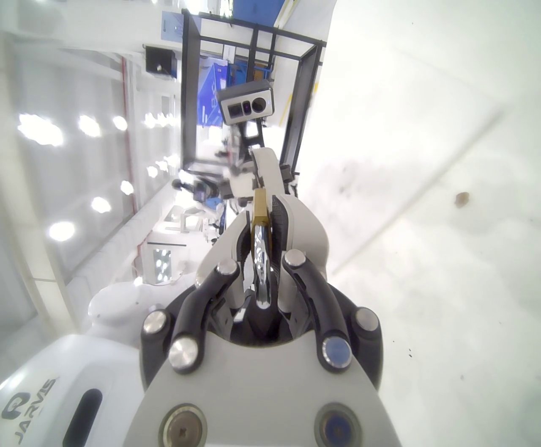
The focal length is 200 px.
the surface at column 464, row 354 depth: 0.148 metres.
extra camera distance the surface at column 70, row 69 compared to the surface at column 93, row 402: 2.733 metres.
the surface at column 419, row 235 camera depth: 0.203 metres.
the surface at column 332, row 171 z-depth: 0.393 metres.
the surface at column 49, row 86 depth (from camera): 2.707 metres.
Euclidean the surface at column 93, row 402–the surface at column 89, row 12: 4.577 metres.
